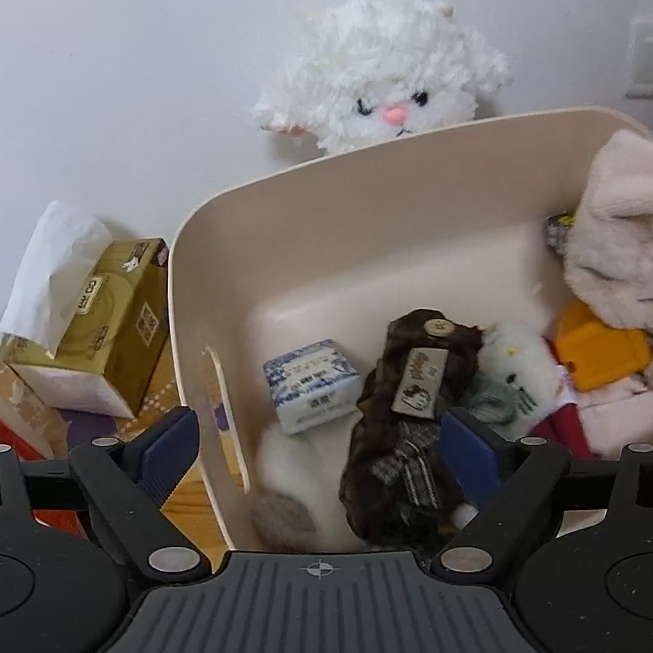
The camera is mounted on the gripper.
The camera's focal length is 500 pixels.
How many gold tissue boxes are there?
There is one gold tissue box.
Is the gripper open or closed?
The gripper is open.
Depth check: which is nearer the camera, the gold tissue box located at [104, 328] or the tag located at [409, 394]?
The tag.
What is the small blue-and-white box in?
The cream plastic bin.
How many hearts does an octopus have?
An octopus has three hearts.
